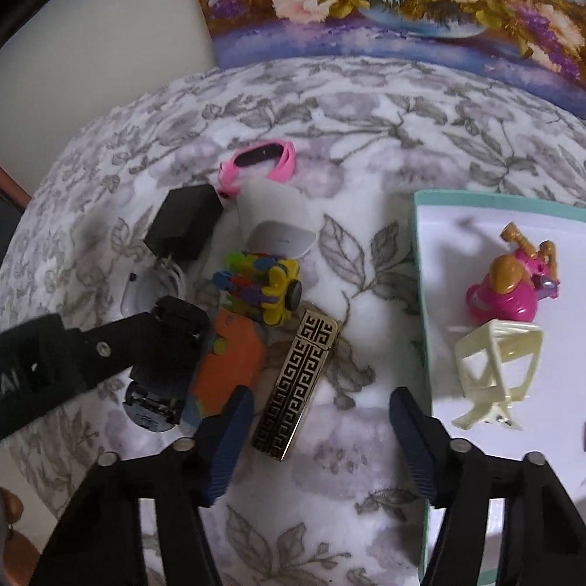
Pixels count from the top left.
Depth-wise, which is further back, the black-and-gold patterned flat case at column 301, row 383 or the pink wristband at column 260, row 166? The pink wristband, by depth.
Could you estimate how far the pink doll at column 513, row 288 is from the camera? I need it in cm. Looks like 10.8 cm.
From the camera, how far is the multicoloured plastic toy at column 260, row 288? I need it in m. It's roughly 0.134 m from the lens.
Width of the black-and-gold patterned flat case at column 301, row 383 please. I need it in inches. 0.8 in or so.
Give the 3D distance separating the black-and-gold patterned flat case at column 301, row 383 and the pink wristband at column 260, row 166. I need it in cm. 17.4 cm or so.
